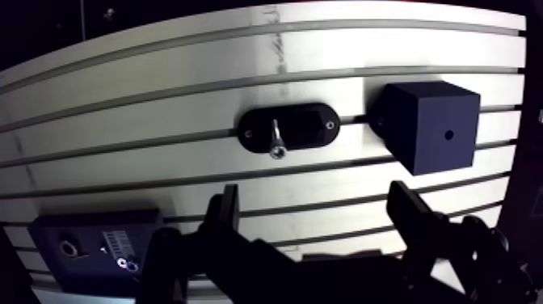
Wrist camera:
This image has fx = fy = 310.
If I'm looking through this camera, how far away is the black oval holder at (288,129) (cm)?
30.3 cm.
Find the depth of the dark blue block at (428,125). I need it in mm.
245 mm.
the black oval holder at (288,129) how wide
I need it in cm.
4.4 cm.
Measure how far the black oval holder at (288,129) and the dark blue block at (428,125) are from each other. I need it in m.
0.134 m.
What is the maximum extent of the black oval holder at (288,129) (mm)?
105 mm.
